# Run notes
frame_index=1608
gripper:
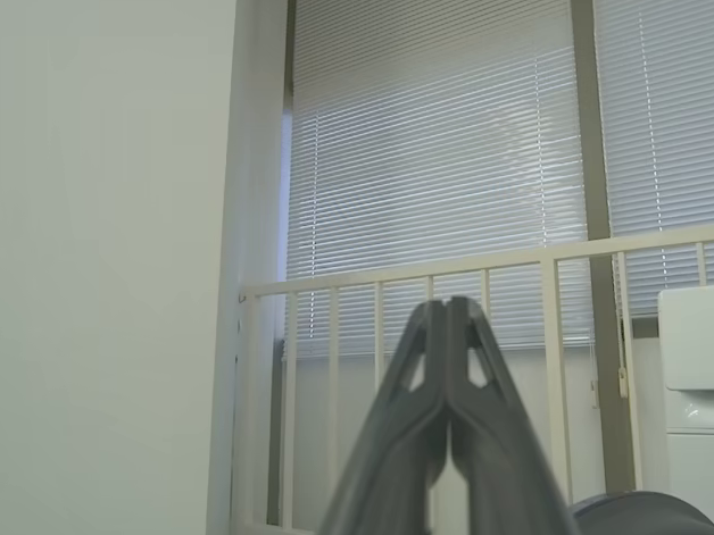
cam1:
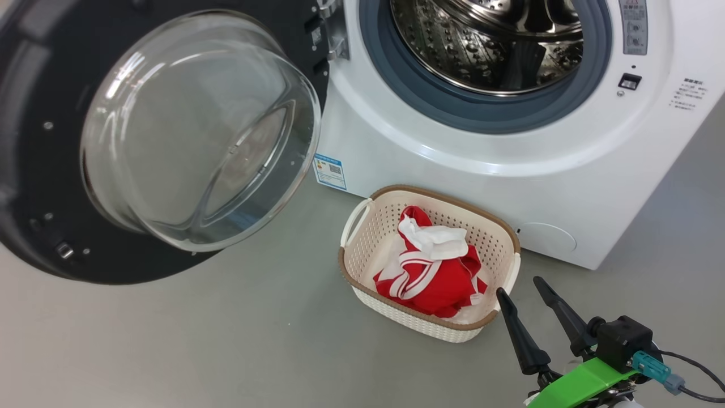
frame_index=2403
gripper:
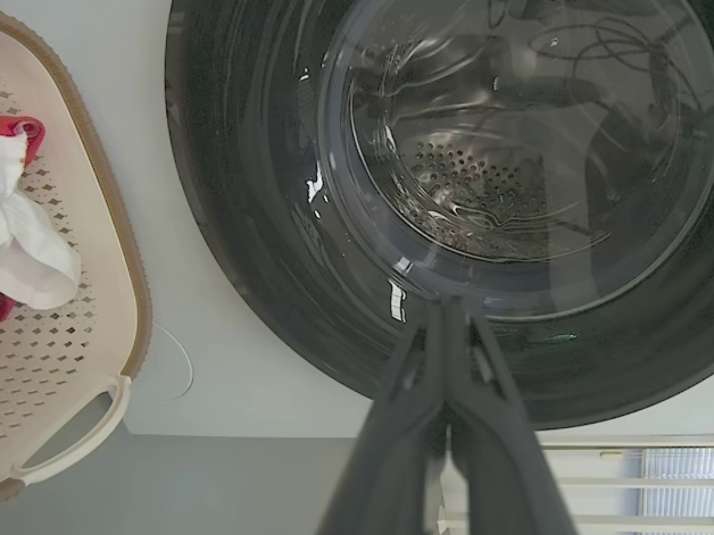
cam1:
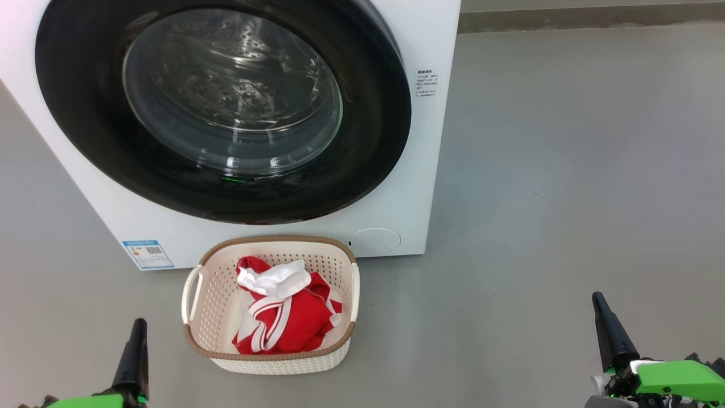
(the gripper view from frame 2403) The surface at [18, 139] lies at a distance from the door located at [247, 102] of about 0.14m.
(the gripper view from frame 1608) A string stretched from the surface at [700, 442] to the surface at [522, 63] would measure 1.19m.
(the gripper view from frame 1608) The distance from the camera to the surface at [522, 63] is 1.39m.
